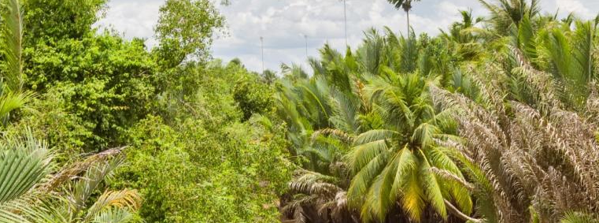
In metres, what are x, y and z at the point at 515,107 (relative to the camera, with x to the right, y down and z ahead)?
(3.70, -0.07, 15.62)

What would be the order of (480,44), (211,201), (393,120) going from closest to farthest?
(211,201), (393,120), (480,44)

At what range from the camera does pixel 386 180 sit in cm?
2407

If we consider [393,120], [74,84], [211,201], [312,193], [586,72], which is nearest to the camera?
[211,201]

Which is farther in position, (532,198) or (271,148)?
(271,148)

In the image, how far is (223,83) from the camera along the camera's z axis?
1151 inches

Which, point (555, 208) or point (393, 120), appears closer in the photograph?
point (555, 208)

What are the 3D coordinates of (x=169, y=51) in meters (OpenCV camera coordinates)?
(-3.28, -1.52, 23.61)

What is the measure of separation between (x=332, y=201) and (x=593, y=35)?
41.9ft

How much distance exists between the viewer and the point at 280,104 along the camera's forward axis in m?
32.4

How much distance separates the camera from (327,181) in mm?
29072

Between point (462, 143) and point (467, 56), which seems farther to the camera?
point (467, 56)

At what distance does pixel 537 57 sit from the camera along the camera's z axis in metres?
18.2

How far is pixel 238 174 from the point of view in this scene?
14708 millimetres

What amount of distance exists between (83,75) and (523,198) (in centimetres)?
1016

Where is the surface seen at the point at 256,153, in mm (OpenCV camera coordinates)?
(-743, 734, 16320)

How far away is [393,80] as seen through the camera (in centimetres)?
2504

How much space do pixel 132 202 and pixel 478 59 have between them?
23.8 meters

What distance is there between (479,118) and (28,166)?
12129 millimetres

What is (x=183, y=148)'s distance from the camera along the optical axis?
14.2 m

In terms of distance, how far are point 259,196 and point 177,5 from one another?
9799 millimetres

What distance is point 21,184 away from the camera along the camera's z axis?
17.5 feet

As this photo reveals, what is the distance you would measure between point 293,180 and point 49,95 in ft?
41.6
